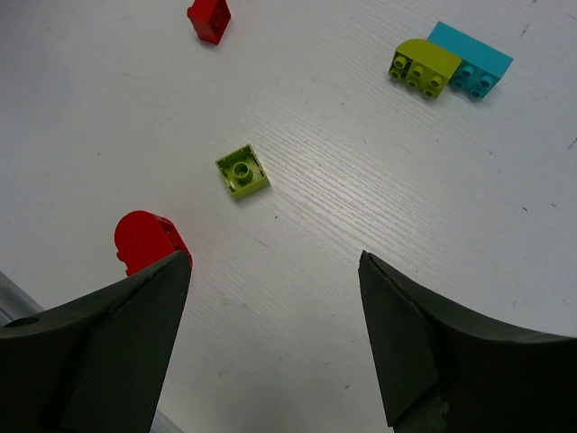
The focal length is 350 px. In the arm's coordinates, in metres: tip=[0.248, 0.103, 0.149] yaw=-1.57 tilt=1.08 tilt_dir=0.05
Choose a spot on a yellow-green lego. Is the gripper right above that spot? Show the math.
Yellow-green lego: at (425, 65)
Where the gripper would land: (295, 274)
Offset right in the picture ≈ 0.101 m
Offset up in the picture ≈ 0.158 m
Picture right, in the arm's axes = (cos(yaw), sin(yaw)) = (cos(-1.57), sin(-1.57)) = (0.001, -1.000)
Picture up, in the arm's axes = (-sin(yaw), cos(yaw)) = (1.000, 0.001)
Move = offset right × picture right + offset up × picture up = 0.101 × (0.001, -1.000) + 0.158 × (1.000, 0.001) = (0.158, -0.101) m
New position = tip + move = (0.248, 0.103) + (0.158, -0.101) = (0.406, 0.002) m
Distance to move = √(0.158² + (-0.101)²) = 0.188 m
Lined up (within 0.02 m)? 0.188 ≥ 0.02, so no
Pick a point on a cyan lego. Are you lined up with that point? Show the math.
Cyan lego: at (483, 67)
Where the gripper would land: (295, 274)
Offset right in the picture ≈ 0.143 m
Offset up in the picture ≈ 0.155 m
Picture right, in the arm's axes = (cos(yaw), sin(yaw)) = (cos(-1.57), sin(-1.57)) = (0.001, -1.000)
Picture up, in the arm's axes = (-sin(yaw), cos(yaw)) = (1.000, 0.001)
Move = offset right × picture right + offset up × picture up = 0.143 × (0.001, -1.000) + 0.155 × (1.000, 0.001) = (0.155, -0.143) m
New position = tip + move = (0.248, 0.103) + (0.155, -0.143) = (0.403, -0.040) m
Distance to move = √(0.155² + (-0.143)²) = 0.211 m
Lined up (within 0.02 m)? 0.211 ≥ 0.02, so no
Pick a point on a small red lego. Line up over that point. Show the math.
Small red lego: at (209, 15)
Where the gripper would land: (295, 274)
Offset right in the picture ≈ -0.073 m
Offset up in the picture ≈ 0.213 m
Picture right, in the arm's axes = (cos(yaw), sin(yaw)) = (cos(-1.57), sin(-1.57)) = (0.001, -1.000)
Picture up, in the arm's axes = (-sin(yaw), cos(yaw)) = (1.000, 0.001)
Move = offset right × picture right + offset up × picture up = -0.073 × (0.001, -1.000) + 0.213 × (1.000, 0.001) = (0.213, 0.073) m
New position = tip + move = (0.248, 0.103) + (0.213, 0.073) = (0.461, 0.176) m
Distance to move = √(0.213² + 0.073²) = 0.225 m
Lined up before the move (within 0.02 m)? 0.225 ≥ 0.02, so no
